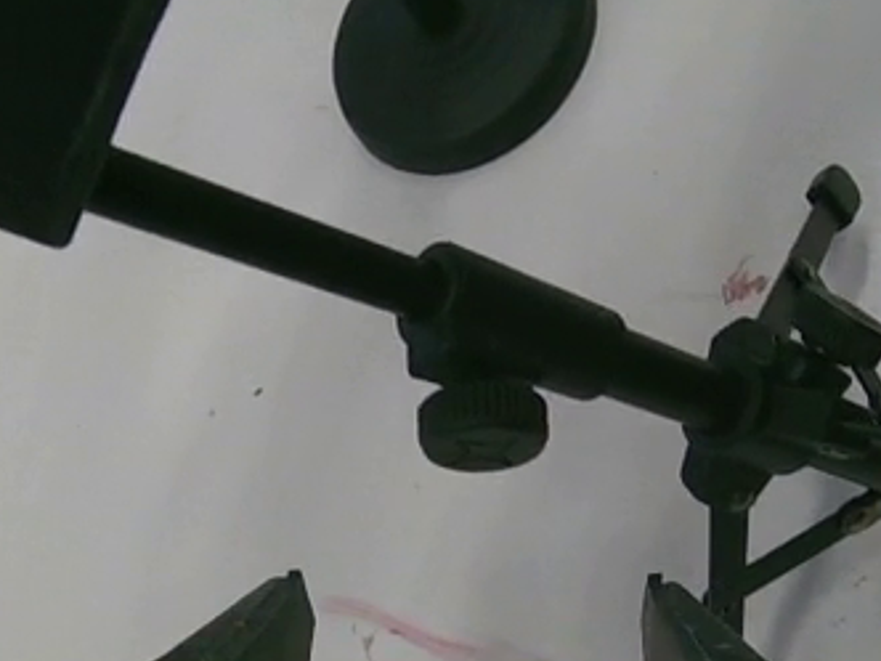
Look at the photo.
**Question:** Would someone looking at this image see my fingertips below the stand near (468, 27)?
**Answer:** Yes.

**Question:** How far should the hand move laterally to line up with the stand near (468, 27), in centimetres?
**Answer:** 1.3 centimetres left.

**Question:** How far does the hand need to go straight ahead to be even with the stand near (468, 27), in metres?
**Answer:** 0.299 metres.

